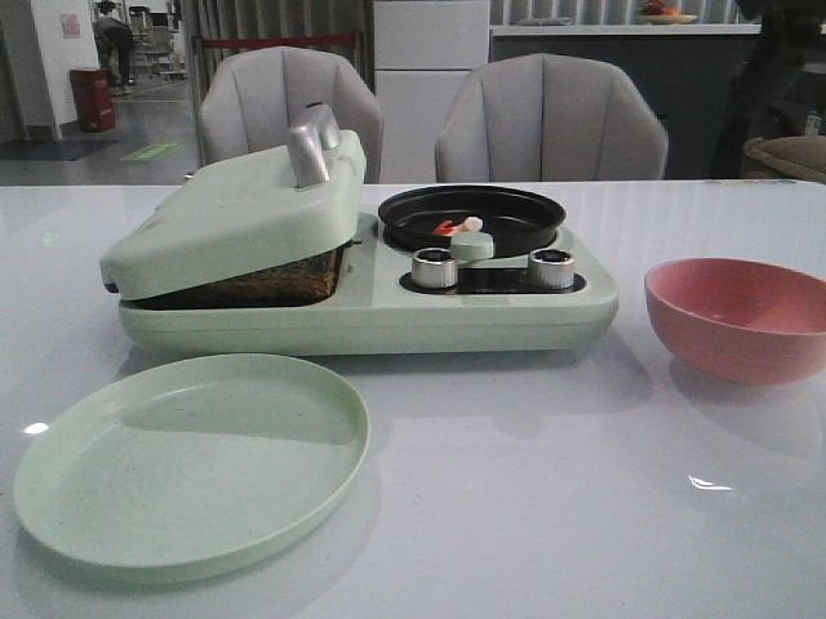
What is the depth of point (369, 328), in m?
0.43
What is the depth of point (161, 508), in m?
0.32
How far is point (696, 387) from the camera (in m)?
0.45
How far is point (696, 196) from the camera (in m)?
0.91
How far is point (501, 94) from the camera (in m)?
1.40
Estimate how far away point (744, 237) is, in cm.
74.2
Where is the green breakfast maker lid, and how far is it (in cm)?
(252, 217), 40.6 cm
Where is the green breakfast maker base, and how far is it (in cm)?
(377, 308), 42.7 cm
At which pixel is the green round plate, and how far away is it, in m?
(204, 467), 0.353 m
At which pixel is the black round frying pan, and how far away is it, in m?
(520, 222), 0.612 m
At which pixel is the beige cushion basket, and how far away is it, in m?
(787, 156), 1.605 m
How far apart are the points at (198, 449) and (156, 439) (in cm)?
3.1
